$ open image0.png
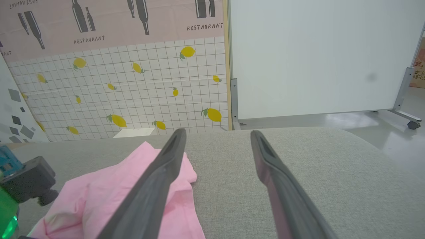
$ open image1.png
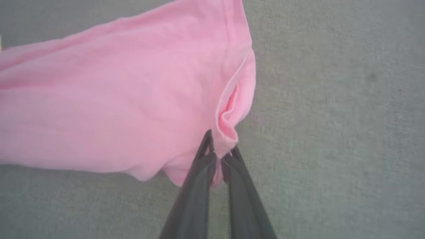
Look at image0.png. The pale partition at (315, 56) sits 36.9 inches from the camera.
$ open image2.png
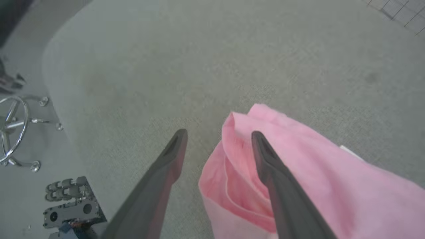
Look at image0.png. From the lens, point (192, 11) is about 29.4 inches away.
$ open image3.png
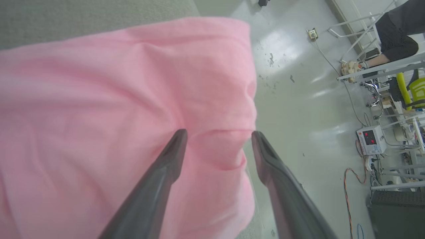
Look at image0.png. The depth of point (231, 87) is 38.6 inches.
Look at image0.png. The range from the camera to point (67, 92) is 36.6 inches.
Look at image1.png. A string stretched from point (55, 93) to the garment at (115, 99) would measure 2.6 inches.
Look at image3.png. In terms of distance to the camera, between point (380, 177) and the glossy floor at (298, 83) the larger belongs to point (380, 177).
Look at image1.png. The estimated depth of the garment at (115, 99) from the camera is 6.1 inches.
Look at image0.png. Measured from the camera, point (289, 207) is 2.4 inches away.
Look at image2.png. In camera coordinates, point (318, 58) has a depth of 8.1 inches.
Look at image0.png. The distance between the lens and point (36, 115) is 39.5 inches.
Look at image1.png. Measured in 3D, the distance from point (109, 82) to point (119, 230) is 5.2 inches.
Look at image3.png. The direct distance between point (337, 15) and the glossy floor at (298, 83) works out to 72.6 inches.
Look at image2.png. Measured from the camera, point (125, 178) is 8.1 inches away.
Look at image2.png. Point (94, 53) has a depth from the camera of 11.1 inches.
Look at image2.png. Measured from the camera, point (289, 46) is 8.6 inches away.
